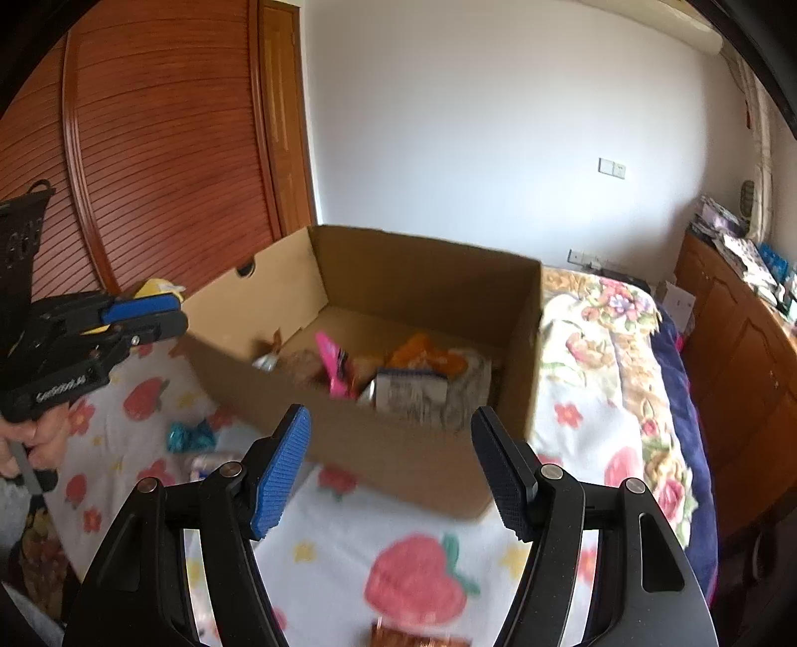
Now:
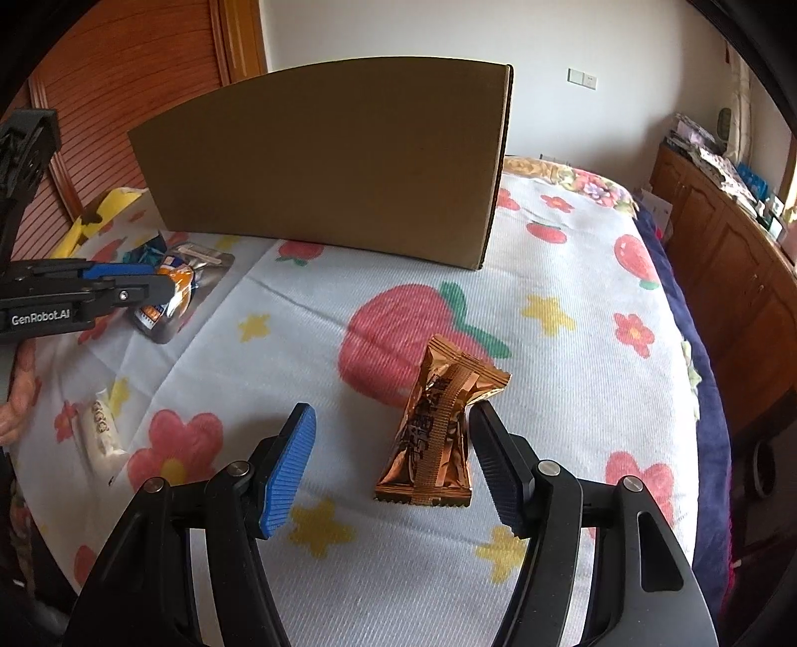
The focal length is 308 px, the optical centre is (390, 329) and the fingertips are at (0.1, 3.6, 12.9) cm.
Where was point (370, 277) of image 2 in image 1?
[392, 523]
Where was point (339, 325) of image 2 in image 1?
[366, 563]
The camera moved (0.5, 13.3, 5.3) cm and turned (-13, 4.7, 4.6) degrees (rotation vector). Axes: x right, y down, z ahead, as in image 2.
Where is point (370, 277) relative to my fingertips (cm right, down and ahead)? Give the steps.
Same point in image 1: (392, 523)
Lens distortion: too large to triangulate
Depth by eye ≈ 18.2 cm
Right of the camera = (x - centre x) × depth / focal length = (370 - 390) × 18.2 / 308 = -1.2 cm
Down from the camera = (y - centre y) × depth / focal length = (277 - 329) × 18.2 / 308 = -3.1 cm
Offset = (right, down, depth) - fingertips = (-1.2, -3.1, 18.2) - (0.1, 3.6, 12.9) = (-1.3, -6.7, 5.3) cm
Would closing now pinch that exact spot? no
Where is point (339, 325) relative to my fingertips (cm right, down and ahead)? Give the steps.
Same point in image 1: (366, 563)
Lens distortion: too large to triangulate
Depth by eye ≈ 15.9 cm
Right of the camera = (x - centre x) × depth / focal length = (339 - 390) × 15.9 / 308 = -2.6 cm
Down from the camera = (y - centre y) × depth / focal length = (325 - 329) × 15.9 / 308 = -0.2 cm
Offset = (right, down, depth) - fingertips = (-2.6, -0.2, 15.9) - (0.1, 3.6, 12.9) = (-2.7, -3.8, 3.0) cm
Would closing now pinch that exact spot? no
